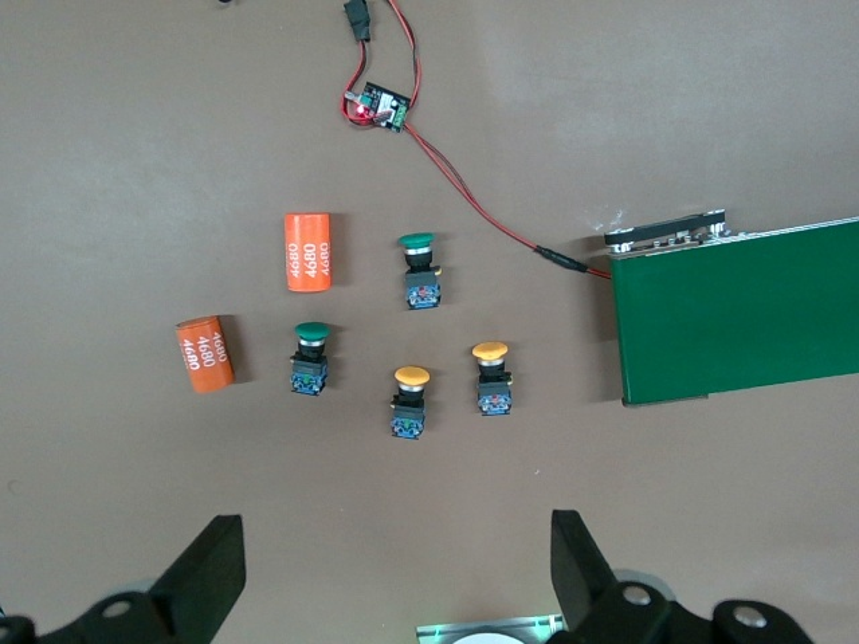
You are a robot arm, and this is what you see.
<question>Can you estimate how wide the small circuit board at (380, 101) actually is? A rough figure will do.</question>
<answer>To fit around the small circuit board at (380, 101), the fingers should spread 3 centimetres.</answer>
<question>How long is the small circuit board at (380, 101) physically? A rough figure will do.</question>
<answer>Based on the photo, the length of the small circuit board at (380, 101) is estimated at 5 centimetres.</answer>
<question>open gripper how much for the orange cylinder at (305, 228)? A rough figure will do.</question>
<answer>The orange cylinder at (305, 228) is roughly 4 centimetres across.</answer>
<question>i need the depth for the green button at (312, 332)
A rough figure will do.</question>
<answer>The distance from the camera to the green button at (312, 332) is 58 centimetres.</answer>
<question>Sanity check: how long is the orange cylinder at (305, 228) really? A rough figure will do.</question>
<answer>Taking its longest dimension, the orange cylinder at (305, 228) measures about 8 centimetres.</answer>
